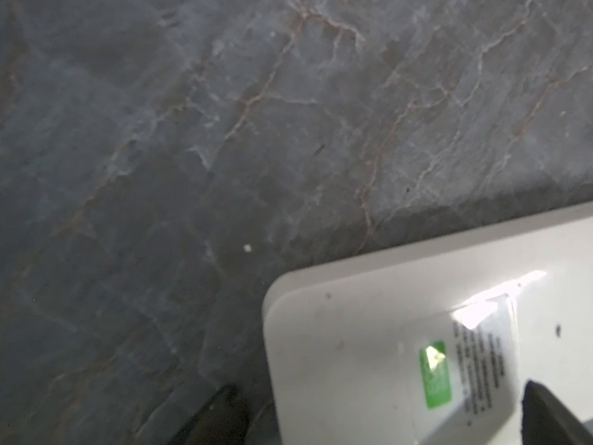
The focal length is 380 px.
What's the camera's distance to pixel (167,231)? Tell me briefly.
About 101 millimetres from the camera.
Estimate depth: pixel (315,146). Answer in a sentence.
Its depth is about 100 millimetres.
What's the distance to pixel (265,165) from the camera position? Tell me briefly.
Maybe 100 millimetres.
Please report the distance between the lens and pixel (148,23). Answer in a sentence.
It's 94 millimetres away.
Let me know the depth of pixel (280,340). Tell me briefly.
Around 89 millimetres.
